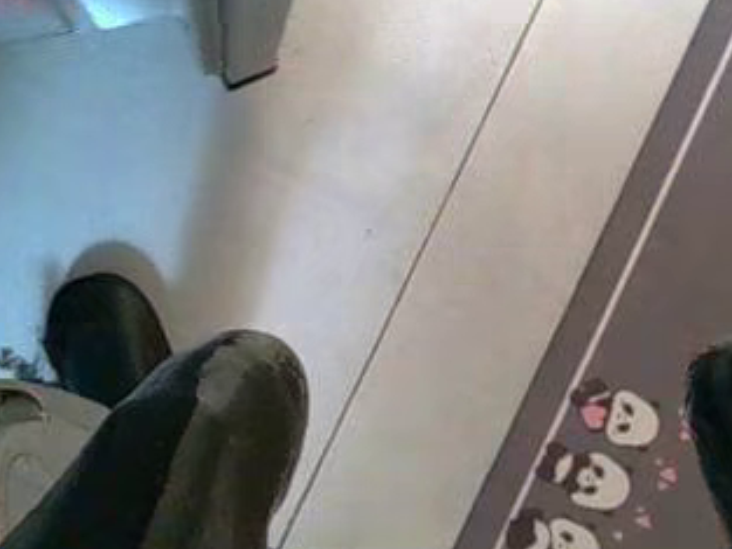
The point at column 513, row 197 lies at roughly 65.9 centimeters from the camera.
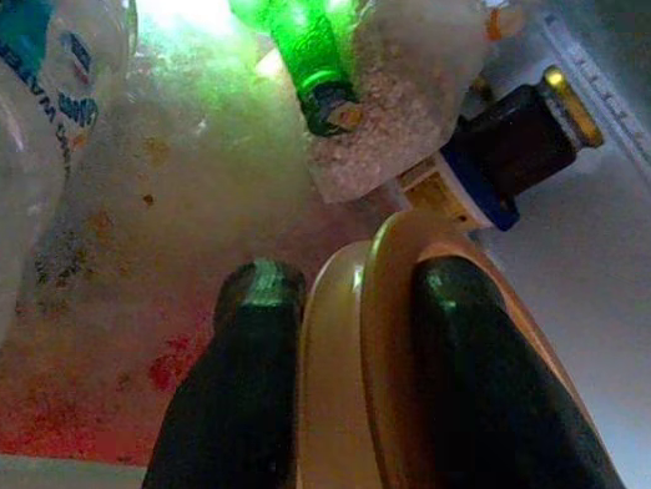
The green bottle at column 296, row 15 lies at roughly 25.3 centimeters from the camera.
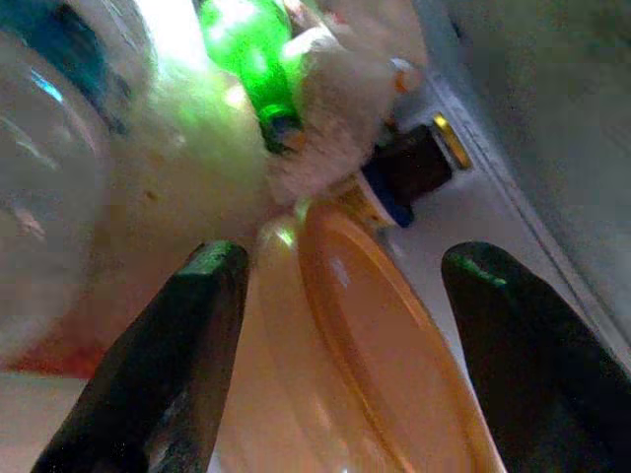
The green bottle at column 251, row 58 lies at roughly 26.8 centimeters from the camera.
